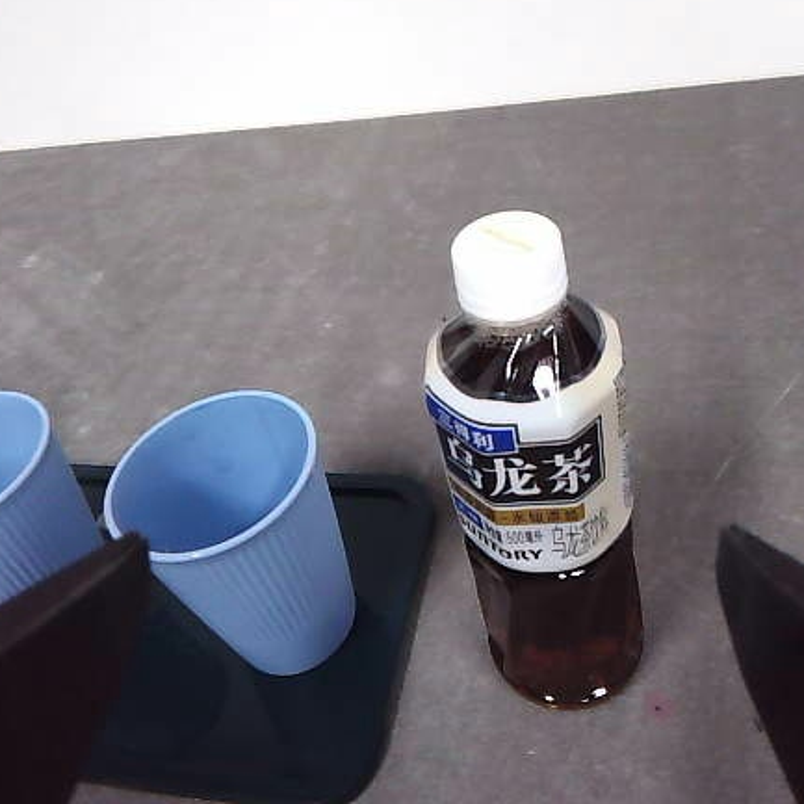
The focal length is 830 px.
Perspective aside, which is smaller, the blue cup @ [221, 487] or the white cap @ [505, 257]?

The white cap

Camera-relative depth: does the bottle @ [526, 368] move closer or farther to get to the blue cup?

Farther

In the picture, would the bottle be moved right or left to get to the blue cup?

Left

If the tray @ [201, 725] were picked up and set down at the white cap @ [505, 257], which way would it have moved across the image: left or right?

Right

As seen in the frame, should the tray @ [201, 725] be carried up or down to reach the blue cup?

Up

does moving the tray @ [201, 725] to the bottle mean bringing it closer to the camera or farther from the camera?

Closer

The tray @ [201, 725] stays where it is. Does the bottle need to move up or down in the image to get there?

Down

